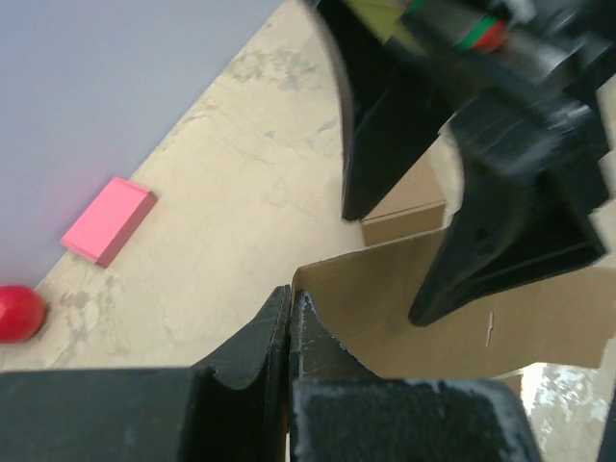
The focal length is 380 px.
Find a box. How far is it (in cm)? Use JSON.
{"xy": [411, 211], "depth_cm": 43.3}
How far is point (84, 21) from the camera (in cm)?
47.5
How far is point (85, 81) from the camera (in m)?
0.503
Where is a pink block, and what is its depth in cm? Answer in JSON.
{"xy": [101, 231], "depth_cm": 54.5}
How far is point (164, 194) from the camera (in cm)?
58.8
